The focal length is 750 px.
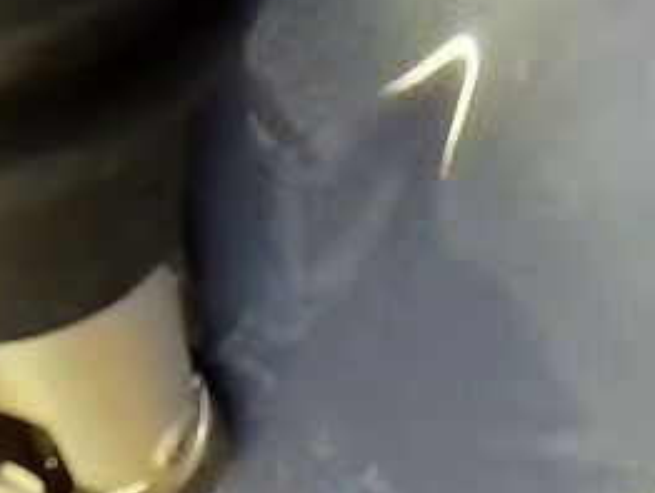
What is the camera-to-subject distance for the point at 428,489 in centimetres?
10.4

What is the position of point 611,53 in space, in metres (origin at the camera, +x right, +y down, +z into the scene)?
(0.025, -0.017, 0.063)

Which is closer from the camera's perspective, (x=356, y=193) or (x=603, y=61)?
(x=603, y=61)

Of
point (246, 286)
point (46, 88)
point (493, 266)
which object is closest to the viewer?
point (46, 88)

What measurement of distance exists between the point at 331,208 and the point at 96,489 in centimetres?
4.8

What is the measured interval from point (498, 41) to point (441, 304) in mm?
31

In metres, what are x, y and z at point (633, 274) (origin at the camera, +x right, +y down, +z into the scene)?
(0.030, 0.003, 0.072)

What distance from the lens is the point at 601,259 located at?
0.238 feet

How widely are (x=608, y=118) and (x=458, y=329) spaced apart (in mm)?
31

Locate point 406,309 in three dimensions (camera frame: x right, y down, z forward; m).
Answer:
(0.009, 0.007, 0.088)

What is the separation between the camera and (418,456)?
0.101 meters

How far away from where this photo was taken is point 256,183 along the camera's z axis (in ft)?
0.300

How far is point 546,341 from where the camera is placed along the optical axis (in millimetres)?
80

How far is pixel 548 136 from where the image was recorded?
2.73 inches

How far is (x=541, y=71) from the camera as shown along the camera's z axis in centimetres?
6.7

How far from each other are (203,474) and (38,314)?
0.045 m

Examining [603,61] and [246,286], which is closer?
[603,61]

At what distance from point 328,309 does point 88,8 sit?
0.050 m

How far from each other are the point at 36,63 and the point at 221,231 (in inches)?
1.73

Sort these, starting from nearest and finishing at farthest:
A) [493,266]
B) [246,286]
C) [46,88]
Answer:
[46,88] < [493,266] < [246,286]

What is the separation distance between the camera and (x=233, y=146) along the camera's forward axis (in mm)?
90

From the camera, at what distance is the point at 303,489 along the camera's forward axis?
0.379 ft

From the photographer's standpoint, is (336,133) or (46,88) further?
(336,133)
